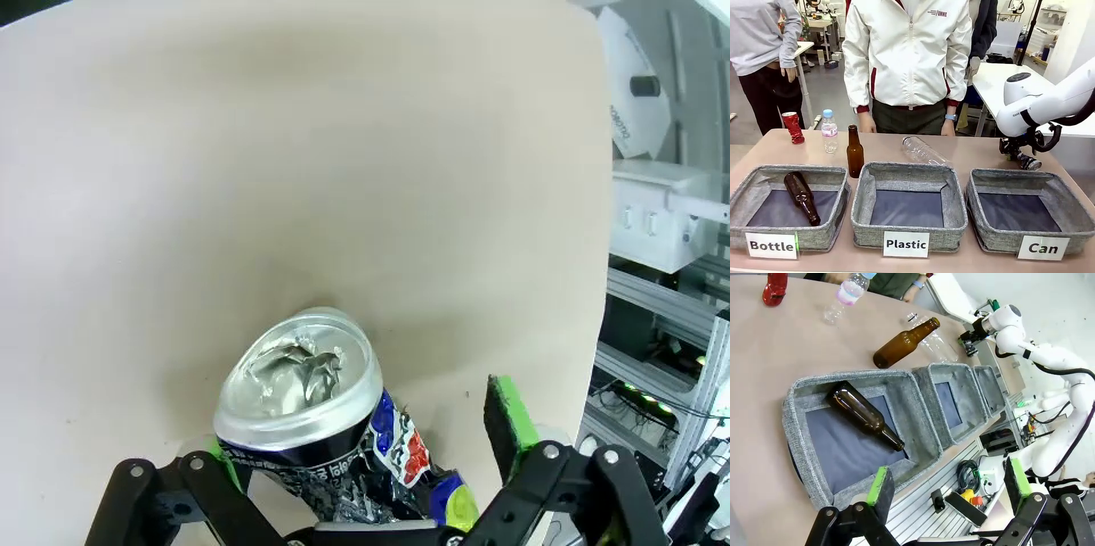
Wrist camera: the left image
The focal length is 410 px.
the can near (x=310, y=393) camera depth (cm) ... 11.9
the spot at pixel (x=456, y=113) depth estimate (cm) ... 14.6
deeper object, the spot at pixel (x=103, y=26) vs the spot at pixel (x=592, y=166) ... spot at pixel (x=592, y=166)
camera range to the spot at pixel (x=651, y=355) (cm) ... 110.7
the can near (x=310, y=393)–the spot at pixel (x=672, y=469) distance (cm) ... 137.6
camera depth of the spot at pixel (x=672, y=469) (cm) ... 93.0
